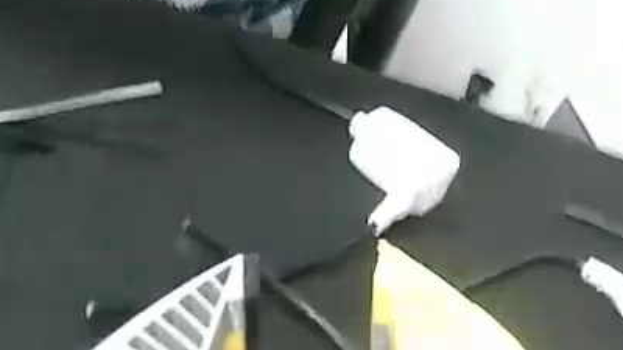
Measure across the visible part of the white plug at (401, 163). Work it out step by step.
True span ≈ 4.3 cm
Edges: (364, 174), (452, 149)
Apparent span = √((452 - 364)² + (174 - 149)²) = 91 px
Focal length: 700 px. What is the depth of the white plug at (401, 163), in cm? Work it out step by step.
Depth = focal length × true span / apparent span = 700 × 4.3 / 91 = 33.1 cm
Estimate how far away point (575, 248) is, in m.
0.350
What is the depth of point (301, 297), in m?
0.262
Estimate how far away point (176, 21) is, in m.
0.398
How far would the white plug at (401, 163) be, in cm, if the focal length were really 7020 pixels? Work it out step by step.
Depth = focal length × true span / apparent span = 7020 × 4.3 / 91 = 331.7 cm
